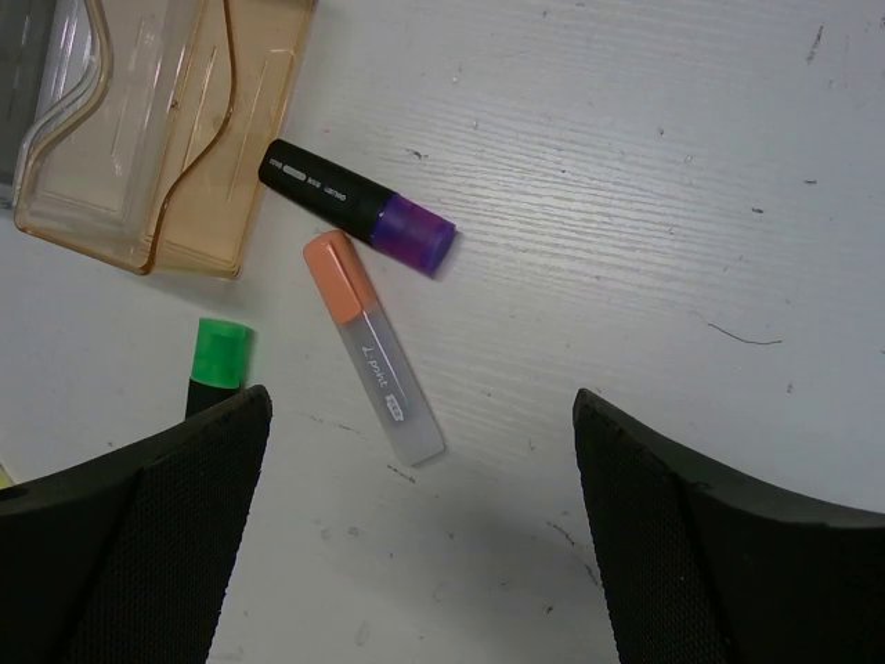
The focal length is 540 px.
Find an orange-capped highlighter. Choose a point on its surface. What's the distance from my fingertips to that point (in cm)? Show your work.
Where the fingertips would meet: at (419, 400), depth ~ 14.9 cm
Orange-capped highlighter: at (392, 386), depth ~ 25.9 cm
Forward = object depth - fingertip depth = 25.9 - 14.9 = 11.0 cm
Right of the fingertips ~ -1.8 cm
Down from the fingertips ~ 0.5 cm
Distance = sqrt(forward**2 + right**2 + down**2) = sqrt(11.0**2 + (-1.8)**2 + 0.5**2) = 11.2 cm
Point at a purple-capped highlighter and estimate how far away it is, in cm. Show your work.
Location: (364, 208)
Opposite edges: (342, 229), (368, 180)
Span in the image = sqrt((368 - 342)**2 + (229 - 180)**2) = 55 px
True span ~ 2.6 cm
Distance = focal length * true span / span in the image = 540 * 2.6 / 55 = 25.5 cm
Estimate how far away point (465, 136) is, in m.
0.252
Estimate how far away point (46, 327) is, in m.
0.322
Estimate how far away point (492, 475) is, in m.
0.251
